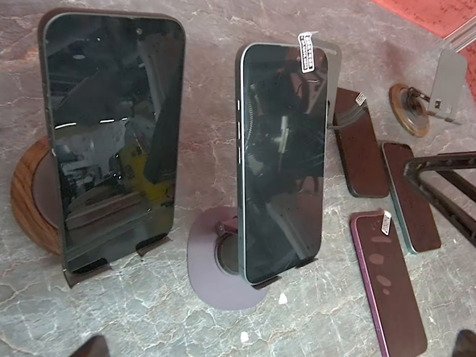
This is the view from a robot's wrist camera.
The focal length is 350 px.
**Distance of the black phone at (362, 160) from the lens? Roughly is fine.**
I'd estimate 45 cm.

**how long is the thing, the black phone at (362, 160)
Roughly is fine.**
15 cm, roughly.

